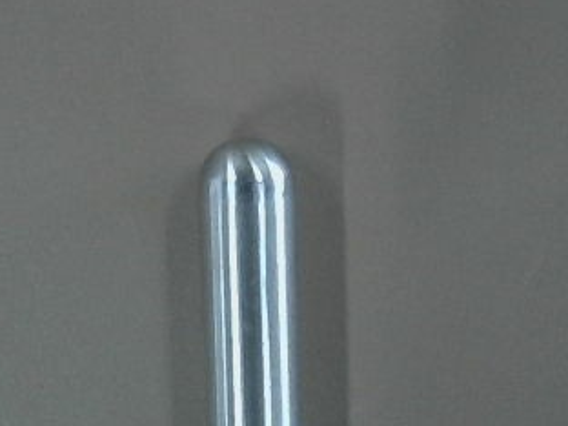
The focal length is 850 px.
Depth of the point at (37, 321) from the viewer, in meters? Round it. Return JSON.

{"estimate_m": 0.23}

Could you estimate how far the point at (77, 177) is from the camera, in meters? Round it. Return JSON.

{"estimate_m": 0.22}

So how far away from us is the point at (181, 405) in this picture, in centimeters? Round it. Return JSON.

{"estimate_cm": 24}

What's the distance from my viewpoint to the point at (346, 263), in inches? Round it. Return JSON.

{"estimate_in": 9}

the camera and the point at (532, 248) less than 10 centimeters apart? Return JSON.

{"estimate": false}

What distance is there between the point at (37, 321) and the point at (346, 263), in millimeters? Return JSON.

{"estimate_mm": 86}

